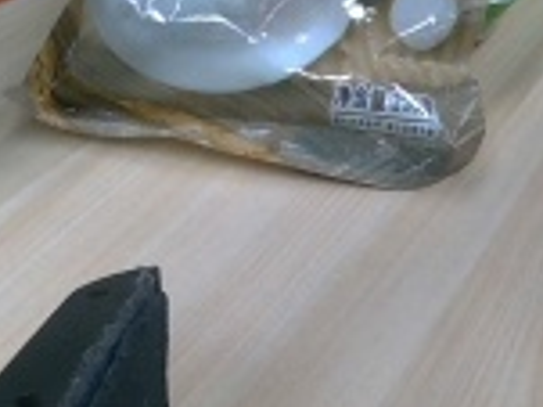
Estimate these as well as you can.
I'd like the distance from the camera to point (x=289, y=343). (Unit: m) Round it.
0.21 meters
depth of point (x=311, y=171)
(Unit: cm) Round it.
25 centimeters
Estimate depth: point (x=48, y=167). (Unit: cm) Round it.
25 centimeters
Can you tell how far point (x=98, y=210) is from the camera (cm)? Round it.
24 centimeters
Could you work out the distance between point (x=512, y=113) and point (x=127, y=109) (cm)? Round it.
13 centimeters
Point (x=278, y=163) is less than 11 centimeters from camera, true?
no
